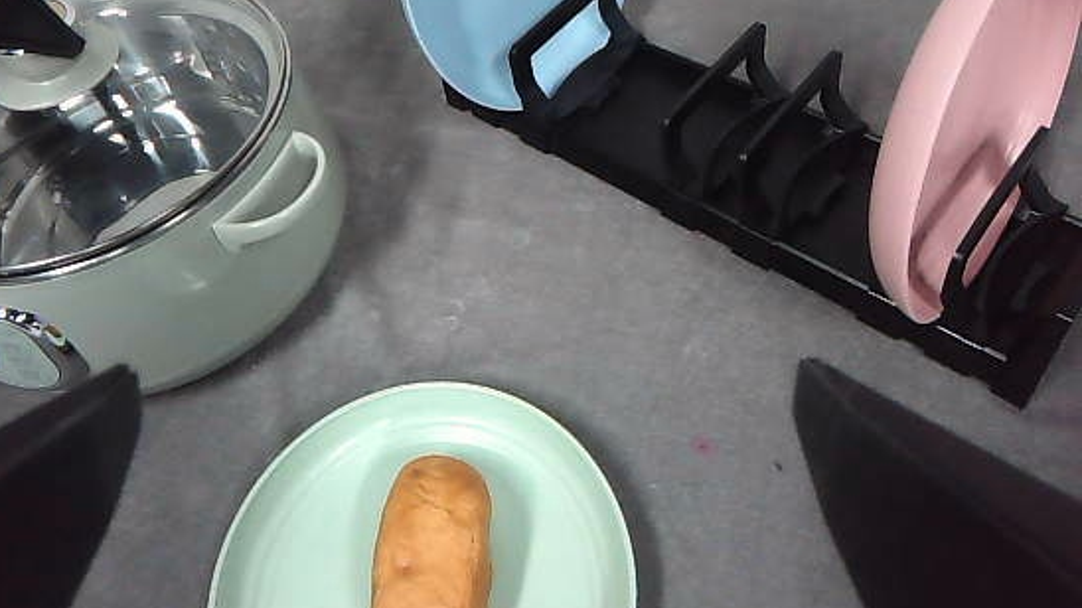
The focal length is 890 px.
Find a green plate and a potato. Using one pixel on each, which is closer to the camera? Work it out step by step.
Green plate: pixel (579, 486), depth ≈ 44.2 cm
Potato: pixel (427, 553), depth ≈ 39.2 cm
Compare the depths: 39.2 < 44.2
Closer to the camera: potato
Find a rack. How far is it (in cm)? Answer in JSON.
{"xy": [747, 170], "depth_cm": 49.7}
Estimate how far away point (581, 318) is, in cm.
52.2
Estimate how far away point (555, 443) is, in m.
0.45
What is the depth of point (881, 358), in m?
0.48
